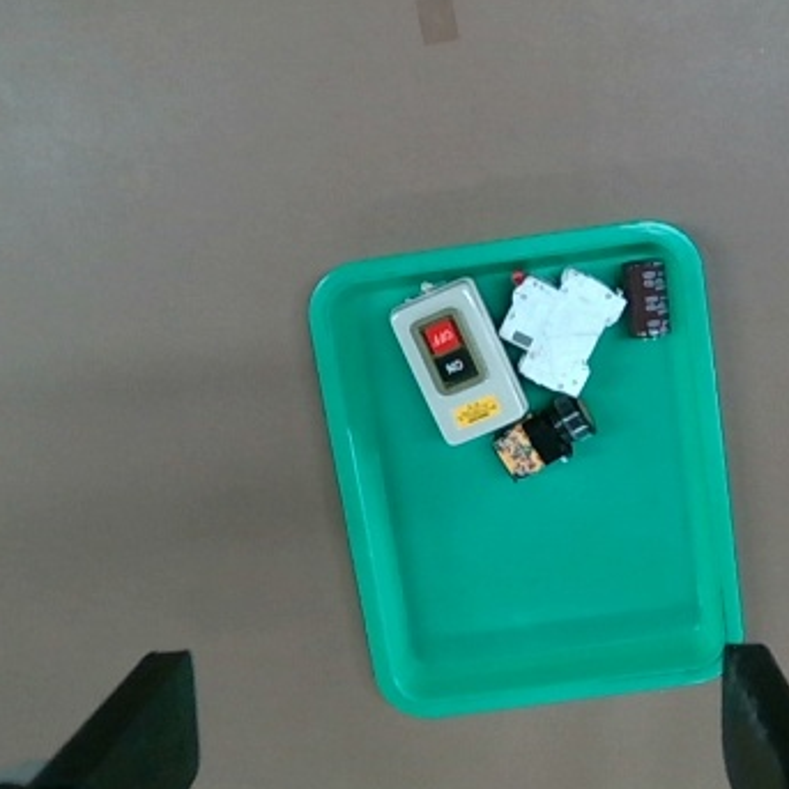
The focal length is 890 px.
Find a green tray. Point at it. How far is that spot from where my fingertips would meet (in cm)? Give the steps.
Where the fingertips would meet: at (464, 664), depth: about 16.4 cm
Green tray: at (583, 580), depth: about 65.0 cm
Forward = object depth - fingertip depth = 65.0 - 16.4 = 48.6 cm
Right of the fingertips: about 5.6 cm
Down from the fingertips: about 12.3 cm
Distance = sqrt(forward^2 + right^2 + down^2) = sqrt(48.6^2 + 5.6^2 + 12.3^2) = 50.4 cm
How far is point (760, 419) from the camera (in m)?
0.633
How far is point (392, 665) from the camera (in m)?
0.636
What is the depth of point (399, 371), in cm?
62.4
